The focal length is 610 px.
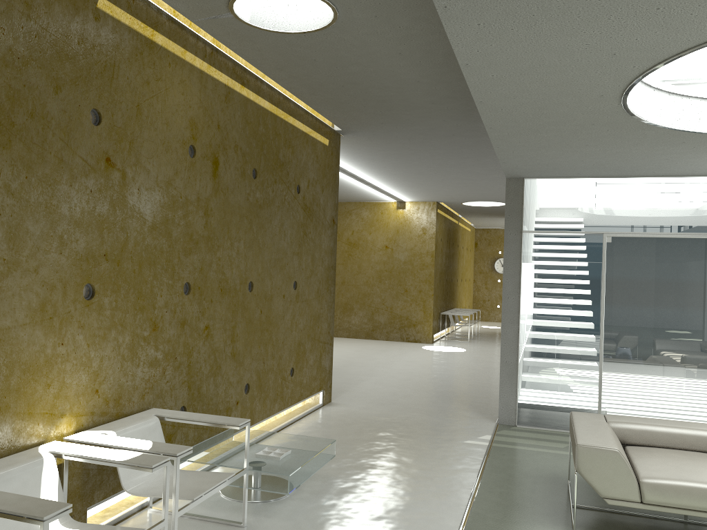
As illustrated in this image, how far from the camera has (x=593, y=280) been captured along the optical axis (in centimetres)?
644

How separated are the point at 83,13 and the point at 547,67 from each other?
99.6 inches

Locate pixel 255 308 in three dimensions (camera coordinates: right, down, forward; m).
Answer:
(-0.88, 0.39, 5.49)

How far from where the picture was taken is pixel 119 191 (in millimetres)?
3717

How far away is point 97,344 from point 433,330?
36.9ft

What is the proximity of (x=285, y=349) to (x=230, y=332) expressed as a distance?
1.16m

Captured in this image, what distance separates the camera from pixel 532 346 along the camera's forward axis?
661cm

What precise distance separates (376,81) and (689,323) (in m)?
3.92

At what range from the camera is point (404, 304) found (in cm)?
1433

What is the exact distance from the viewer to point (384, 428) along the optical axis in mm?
6328

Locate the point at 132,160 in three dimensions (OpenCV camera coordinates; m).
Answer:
(-1.38, -0.65, 3.82)

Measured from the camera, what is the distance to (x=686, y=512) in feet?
12.1

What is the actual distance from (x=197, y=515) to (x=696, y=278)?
5150mm

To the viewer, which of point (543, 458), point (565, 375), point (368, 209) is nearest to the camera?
point (543, 458)

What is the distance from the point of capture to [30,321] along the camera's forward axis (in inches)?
122

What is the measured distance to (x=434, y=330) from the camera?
14.4 metres

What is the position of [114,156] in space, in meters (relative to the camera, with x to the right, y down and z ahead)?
(-1.43, -0.65, 3.66)

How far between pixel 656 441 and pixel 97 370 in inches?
151

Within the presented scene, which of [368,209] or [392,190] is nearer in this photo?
[392,190]

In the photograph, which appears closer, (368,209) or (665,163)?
(665,163)

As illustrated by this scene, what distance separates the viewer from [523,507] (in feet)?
14.1

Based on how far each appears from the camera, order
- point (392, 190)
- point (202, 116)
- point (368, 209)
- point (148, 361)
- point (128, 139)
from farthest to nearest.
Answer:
1. point (368, 209)
2. point (392, 190)
3. point (202, 116)
4. point (148, 361)
5. point (128, 139)

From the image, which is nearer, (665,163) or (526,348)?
(665,163)
